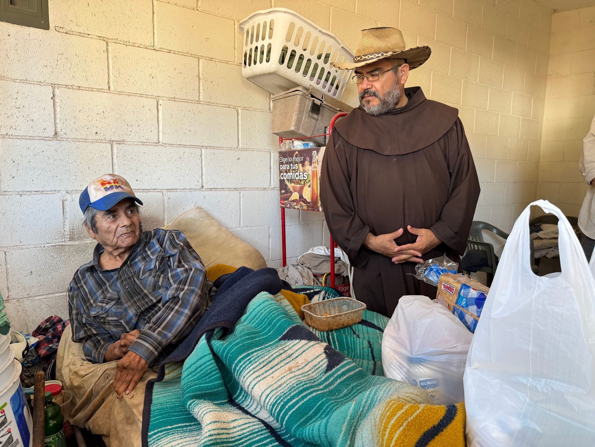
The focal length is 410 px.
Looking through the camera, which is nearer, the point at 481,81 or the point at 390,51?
the point at 390,51

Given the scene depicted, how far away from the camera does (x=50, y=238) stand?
1.90 m

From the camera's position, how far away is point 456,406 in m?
0.63

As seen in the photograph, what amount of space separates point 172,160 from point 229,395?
151cm

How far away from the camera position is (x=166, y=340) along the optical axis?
1397 mm

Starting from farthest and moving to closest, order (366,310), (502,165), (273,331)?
(502,165), (366,310), (273,331)

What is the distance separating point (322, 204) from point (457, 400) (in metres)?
1.27

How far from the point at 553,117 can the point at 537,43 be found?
80 cm

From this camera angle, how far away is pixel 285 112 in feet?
7.38

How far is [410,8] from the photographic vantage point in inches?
121

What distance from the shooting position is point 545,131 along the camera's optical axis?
4.52 meters

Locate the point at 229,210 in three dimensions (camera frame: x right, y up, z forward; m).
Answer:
(-0.41, 0.08, 2.43)

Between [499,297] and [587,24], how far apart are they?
4819mm

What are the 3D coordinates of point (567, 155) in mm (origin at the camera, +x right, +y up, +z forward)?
(2864, 722, 4309)

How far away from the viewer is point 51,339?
1866 mm

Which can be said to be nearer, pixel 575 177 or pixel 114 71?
pixel 114 71

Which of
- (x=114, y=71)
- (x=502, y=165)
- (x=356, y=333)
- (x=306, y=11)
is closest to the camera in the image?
(x=356, y=333)

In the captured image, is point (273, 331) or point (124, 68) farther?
point (124, 68)

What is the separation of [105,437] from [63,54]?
1.61 meters

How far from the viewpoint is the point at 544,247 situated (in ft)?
11.9

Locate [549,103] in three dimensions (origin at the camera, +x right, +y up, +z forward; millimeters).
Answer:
(2770, 1314, 4453)

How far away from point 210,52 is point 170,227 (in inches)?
38.9

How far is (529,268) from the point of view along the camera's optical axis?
1.91ft
